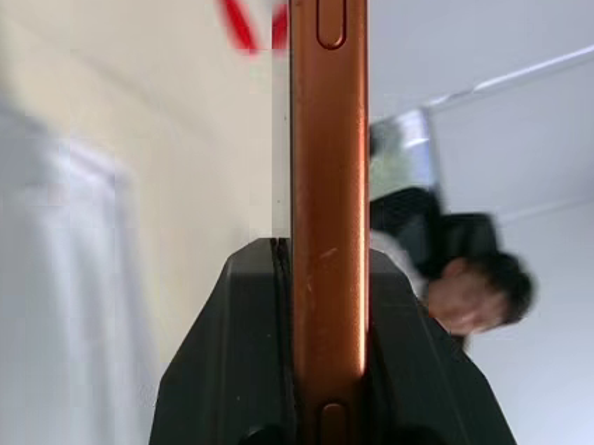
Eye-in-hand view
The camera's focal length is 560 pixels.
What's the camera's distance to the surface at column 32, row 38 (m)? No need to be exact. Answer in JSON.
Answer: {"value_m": 0.23}
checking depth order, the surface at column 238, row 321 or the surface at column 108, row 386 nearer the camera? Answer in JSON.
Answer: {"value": "surface at column 238, row 321"}
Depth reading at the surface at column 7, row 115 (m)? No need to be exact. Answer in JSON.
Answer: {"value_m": 0.20}
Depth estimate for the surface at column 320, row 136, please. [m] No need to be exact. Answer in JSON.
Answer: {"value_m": 0.06}
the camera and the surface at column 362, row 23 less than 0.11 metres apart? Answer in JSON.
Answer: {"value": true}
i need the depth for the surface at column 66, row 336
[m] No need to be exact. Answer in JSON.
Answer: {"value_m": 0.20}
